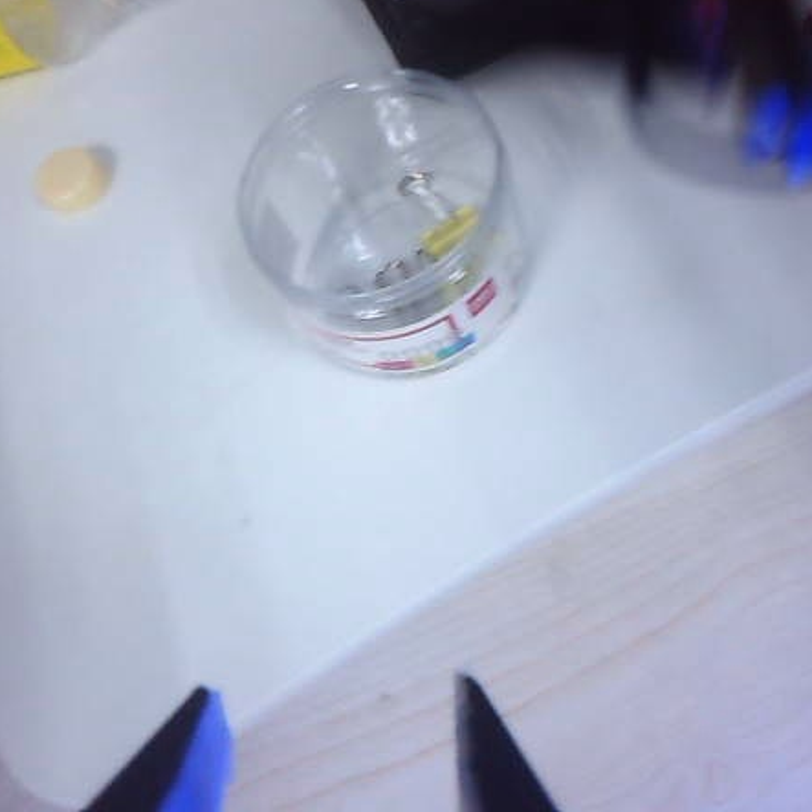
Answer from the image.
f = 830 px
Relative to where the hand is now, is the yellow cap at pixel x=72, y=178 left or right?
=> left
Forward distance along the tool axis, fingertips to the yellow cap at pixel x=72, y=178? Answer in inches.
=> 13.4 in
